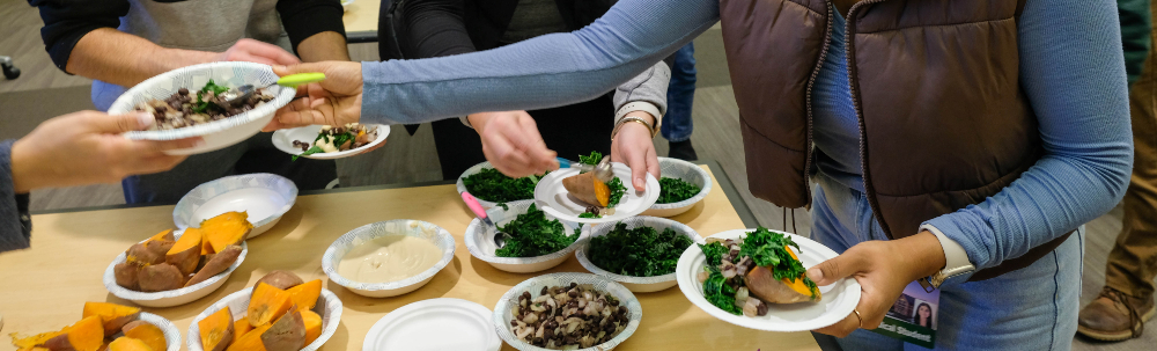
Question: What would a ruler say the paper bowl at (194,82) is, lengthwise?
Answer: 21.2 cm

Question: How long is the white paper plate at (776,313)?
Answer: 18.8 cm

